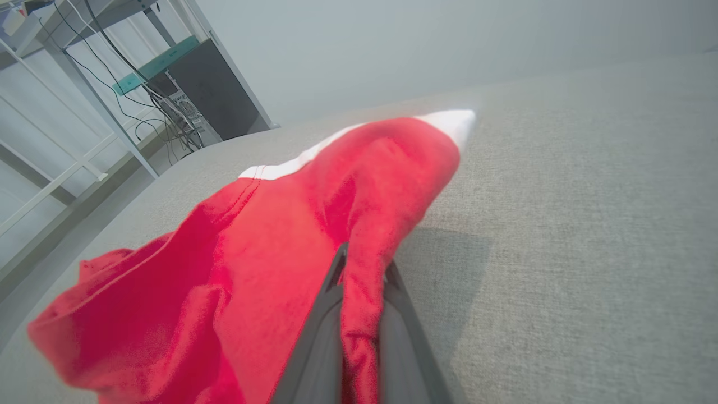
[request] does pixel 559,35 sit closer to the lens than pixel 578,277 does
True or false?
[reply] False
[request] Which one is farther, camera-wise: pixel 217,20 or pixel 512,232?
[reply] Pixel 217,20
[request] For the log: distance between pixel 635,352 and pixel 217,20? I need it in centimeters. No need to be exact. Write numbers in words.
[reply] Eighty-seven centimetres
[request] Could you check if pixel 635,352 is closer to the camera than 19 centimetres? True or false?
[reply] True
[request] Could you estimate how far pixel 408,256 is from the camera? I need it in centimeters. No need to be exact. Write numbers in words.
[reply] Eighteen centimetres
[request] What depth would a depth sensor at the camera report for pixel 344,95? I need it in centimeters. No need to be exact. Write numbers in words.
[reply] Sixty-nine centimetres
[request] How far apart, point to point, are pixel 578,277 and pixel 408,256? I need it in centimeters. No need to be exact. Write numbers in words.
[reply] Nine centimetres
